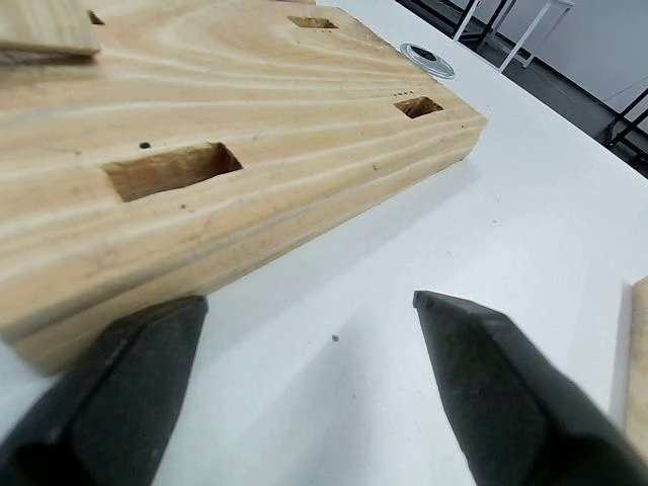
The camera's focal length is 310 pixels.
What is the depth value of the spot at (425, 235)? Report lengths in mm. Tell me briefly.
Estimated at 169 millimetres.
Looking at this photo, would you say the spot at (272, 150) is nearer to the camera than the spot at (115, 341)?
No.
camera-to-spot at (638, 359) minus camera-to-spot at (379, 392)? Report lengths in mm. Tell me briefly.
Estimated 48 millimetres.
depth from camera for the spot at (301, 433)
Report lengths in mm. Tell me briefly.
Somewhere near 96 millimetres.
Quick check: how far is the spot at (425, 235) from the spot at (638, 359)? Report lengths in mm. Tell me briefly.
That's roughly 129 millimetres.
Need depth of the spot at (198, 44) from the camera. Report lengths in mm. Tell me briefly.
Estimated at 136 millimetres.
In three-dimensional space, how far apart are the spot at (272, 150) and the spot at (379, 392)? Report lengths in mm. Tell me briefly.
The distance is about 95 millimetres.
